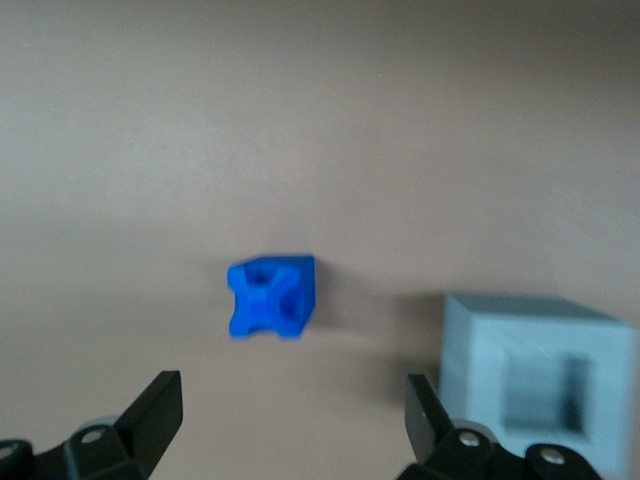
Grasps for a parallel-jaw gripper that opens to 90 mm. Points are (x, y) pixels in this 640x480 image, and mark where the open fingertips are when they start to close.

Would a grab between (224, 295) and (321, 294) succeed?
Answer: Yes

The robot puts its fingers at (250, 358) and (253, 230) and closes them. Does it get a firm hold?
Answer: Yes

